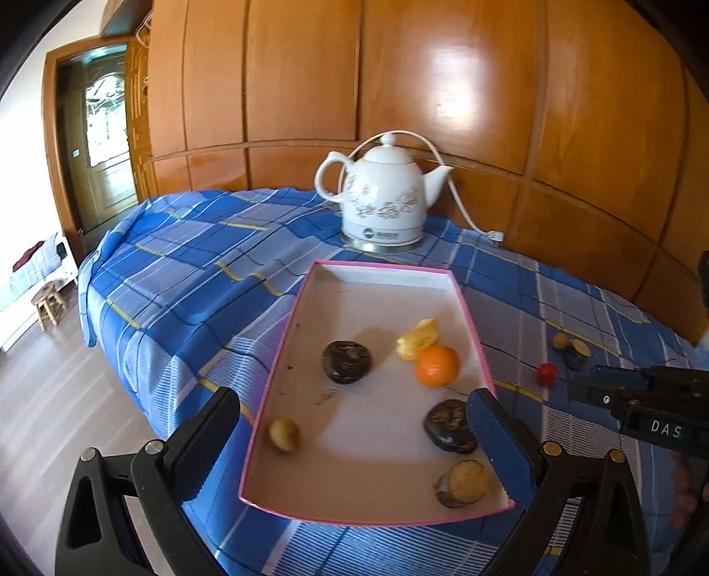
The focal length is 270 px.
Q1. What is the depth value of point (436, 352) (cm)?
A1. The camera is 22.2 cm from point (436, 352).

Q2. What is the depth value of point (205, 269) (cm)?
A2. The camera is 39.7 cm from point (205, 269).

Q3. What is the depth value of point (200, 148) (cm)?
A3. The camera is 75.4 cm from point (200, 148).

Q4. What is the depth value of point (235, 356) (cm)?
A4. The camera is 25.8 cm from point (235, 356).

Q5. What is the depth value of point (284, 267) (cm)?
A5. The camera is 38.2 cm from point (284, 267).

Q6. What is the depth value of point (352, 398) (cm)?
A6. The camera is 22.7 cm from point (352, 398).

